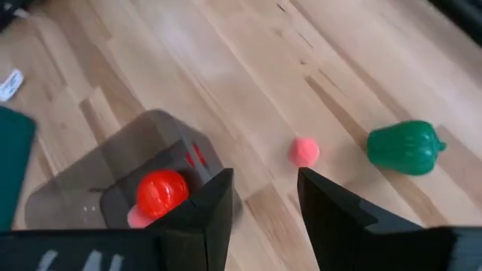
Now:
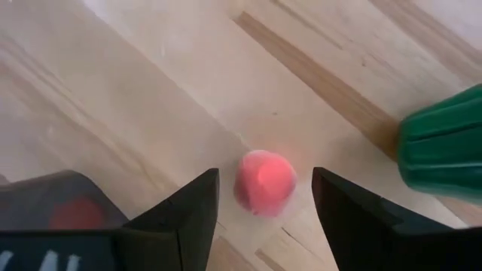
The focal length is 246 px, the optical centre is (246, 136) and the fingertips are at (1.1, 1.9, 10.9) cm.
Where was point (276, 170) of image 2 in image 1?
[311, 146]
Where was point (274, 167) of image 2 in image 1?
[310, 145]
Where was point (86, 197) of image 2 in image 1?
[204, 150]
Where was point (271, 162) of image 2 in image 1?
[309, 140]
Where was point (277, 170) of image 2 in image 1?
[312, 146]
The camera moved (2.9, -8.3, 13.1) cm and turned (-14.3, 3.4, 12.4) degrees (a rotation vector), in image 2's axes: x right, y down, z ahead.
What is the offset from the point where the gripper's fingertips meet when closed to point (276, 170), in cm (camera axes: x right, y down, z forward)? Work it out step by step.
Match in image 1: (311, 146)
Lens distortion: small
Corrected for the turn = (311, 146) rotated by (14.3, -3.4, -12.4) degrees = (291, 72)
Disparity in y = 72 - 170 = -98 px
Pixels from centre = 72 - 136 = -64 px
Depth = (focal length * move down - pixels from centre * move ahead) / disparity = (246 * (-8.3) - (-64) * 13.1) / (-98) = (-2041.8 - (-838.4)) / (-98) = -1203.4 / (-98) = 12.3 cm
Right of the camera = (x - centre x) * depth / focal length = (276 - 246) * 12.3 / 246 = 1.5 cm
Down from the camera = (y - centre y) * depth / focal length = (170 - 136) * 12.3 / 246 = 1.7 cm
From the fingertips = (right, down, depth) - fingertips = (1.5, 1.7, 12.3) - (1.1, 1.9, 10.9) = (0.4, -0.2, 1.4) cm
Between the fingers? maybe
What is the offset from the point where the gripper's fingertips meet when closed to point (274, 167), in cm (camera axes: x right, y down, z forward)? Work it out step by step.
Match in image 1: (310, 145)
Lens distortion: small
Corrected for the turn = (310, 145) rotated by (14.3, -3.4, -12.4) degrees = (290, 71)
Disparity in y = 71 - 167 = -96 px
Pixels from centre = 71 - 136 = -65 px
Depth = (focal length * move down - pixels from centre * move ahead) / disparity = (246 * (-8.3) - (-65) * 13.1) / (-96) = (-2041.8 - (-851.5)) / (-96) = -1190.3 / (-96) = 12.4 cm
Right of the camera = (x - centre x) * depth / focal length = (274 - 246) * 12.4 / 246 = 1.4 cm
Down from the camera = (y - centre y) * depth / focal length = (167 - 136) * 12.4 / 246 = 1.6 cm
From the fingertips = (right, down, depth) - fingertips = (1.4, 1.6, 12.4) - (1.1, 1.9, 10.9) = (0.3, -0.3, 1.5) cm
Between the fingers? maybe
